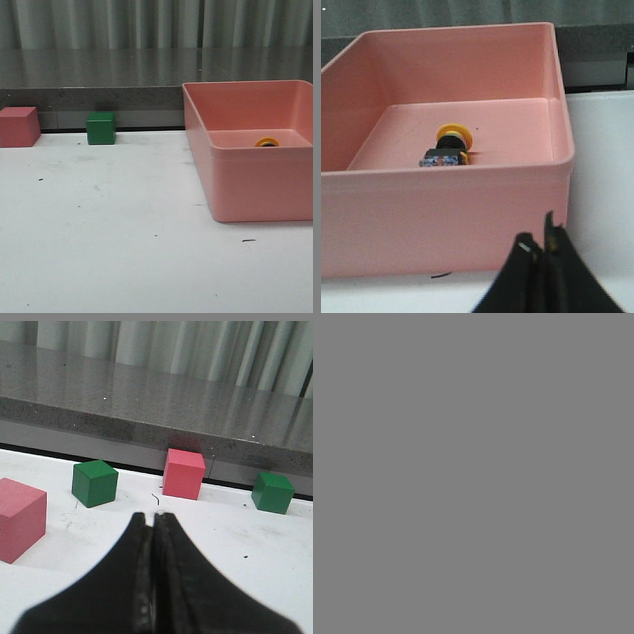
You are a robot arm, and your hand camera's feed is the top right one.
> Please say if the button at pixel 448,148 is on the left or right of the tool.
left
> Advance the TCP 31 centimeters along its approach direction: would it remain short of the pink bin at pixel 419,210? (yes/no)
no
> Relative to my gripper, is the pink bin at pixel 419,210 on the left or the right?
left
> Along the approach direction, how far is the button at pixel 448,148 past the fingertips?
289 millimeters
